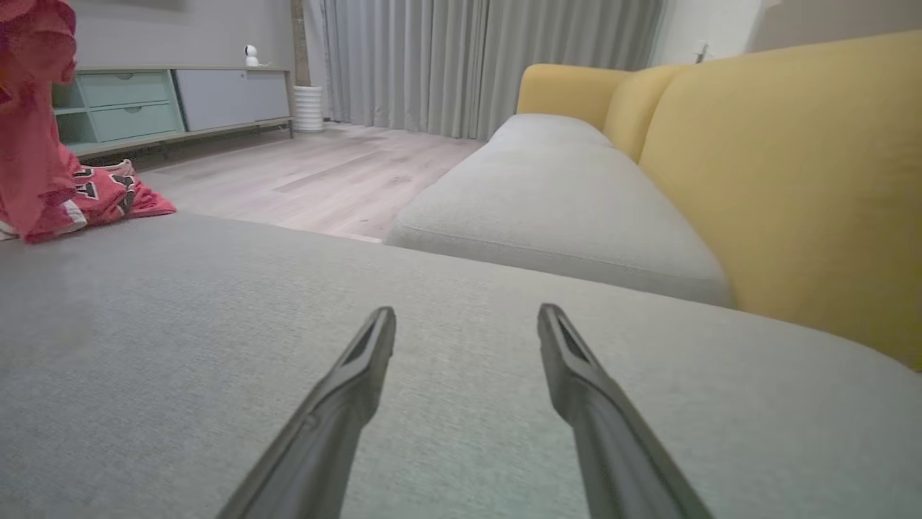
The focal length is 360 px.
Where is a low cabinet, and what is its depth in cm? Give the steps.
Pixel: (159, 101)
Opposite edges: (168, 67), (177, 139)
Size in the image = √((177 − 168)² + (139 − 67)²) = 73 px
Real size ≈ 36.6 cm
Distance = focal length × real size / size in the image = 360 × 36.6 / 73 = 180.5 cm
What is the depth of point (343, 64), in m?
3.549
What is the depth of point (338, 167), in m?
2.177
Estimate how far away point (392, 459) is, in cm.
17.5
